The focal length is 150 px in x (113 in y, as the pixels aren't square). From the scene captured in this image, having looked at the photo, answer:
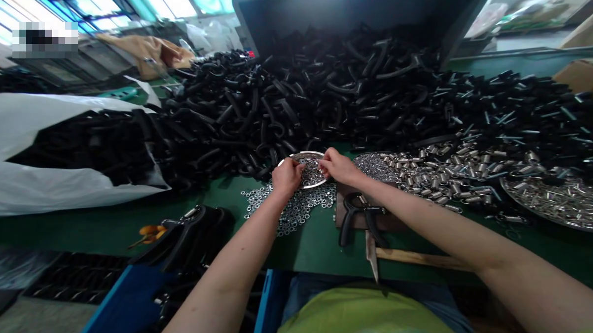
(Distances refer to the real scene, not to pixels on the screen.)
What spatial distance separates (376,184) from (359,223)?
0.463ft

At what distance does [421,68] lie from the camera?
32.6 cm

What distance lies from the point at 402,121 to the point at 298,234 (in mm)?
458

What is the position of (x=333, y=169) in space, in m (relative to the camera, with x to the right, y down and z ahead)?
(0.076, 0.009, 0.307)

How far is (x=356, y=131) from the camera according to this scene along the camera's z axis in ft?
1.553

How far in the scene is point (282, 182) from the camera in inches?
13.90

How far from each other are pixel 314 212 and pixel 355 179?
0.173 m

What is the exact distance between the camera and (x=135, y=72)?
5.426 feet

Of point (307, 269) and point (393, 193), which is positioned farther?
point (307, 269)

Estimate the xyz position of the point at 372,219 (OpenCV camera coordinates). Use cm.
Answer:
(16.2, 15.0, 31.4)

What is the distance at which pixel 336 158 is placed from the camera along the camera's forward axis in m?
0.312

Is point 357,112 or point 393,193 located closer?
point 393,193

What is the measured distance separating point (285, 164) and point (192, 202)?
0.349 m

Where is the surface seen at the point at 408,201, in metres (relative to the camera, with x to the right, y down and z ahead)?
(0.175, 0.074, 0.223)

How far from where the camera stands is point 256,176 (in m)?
0.487

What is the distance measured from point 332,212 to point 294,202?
10.1cm

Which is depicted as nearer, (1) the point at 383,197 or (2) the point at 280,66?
(1) the point at 383,197

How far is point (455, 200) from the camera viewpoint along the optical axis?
32.5 centimetres

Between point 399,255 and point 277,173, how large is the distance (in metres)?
0.330

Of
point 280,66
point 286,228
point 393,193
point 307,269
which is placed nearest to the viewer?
point 393,193

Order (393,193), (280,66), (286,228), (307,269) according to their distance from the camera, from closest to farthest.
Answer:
(393,193)
(307,269)
(286,228)
(280,66)

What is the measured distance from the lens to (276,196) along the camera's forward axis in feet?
1.081

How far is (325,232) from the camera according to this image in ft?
1.145
